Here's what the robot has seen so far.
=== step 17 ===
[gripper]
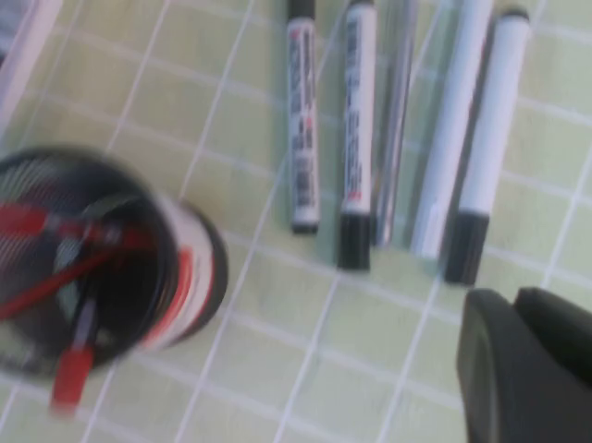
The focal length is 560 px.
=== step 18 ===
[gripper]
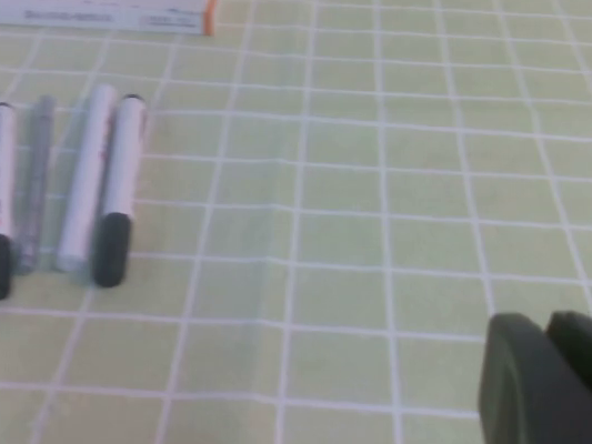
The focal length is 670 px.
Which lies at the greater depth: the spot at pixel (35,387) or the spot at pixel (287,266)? the spot at pixel (287,266)
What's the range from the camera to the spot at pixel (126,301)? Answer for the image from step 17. roughly 26.7 centimetres
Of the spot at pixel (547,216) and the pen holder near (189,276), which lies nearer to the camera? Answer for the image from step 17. the pen holder near (189,276)
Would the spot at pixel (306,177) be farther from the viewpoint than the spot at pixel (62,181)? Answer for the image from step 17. yes
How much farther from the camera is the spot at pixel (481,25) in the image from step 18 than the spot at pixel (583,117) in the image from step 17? 23.0 centimetres
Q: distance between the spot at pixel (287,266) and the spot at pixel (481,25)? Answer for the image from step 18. roughly 28.4 centimetres
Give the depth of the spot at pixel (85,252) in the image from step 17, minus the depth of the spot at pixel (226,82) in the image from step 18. -19.5 centimetres
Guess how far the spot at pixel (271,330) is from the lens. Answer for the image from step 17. roughly 29.3 centimetres
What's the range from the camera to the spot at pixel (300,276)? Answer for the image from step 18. roughly 32.6 centimetres
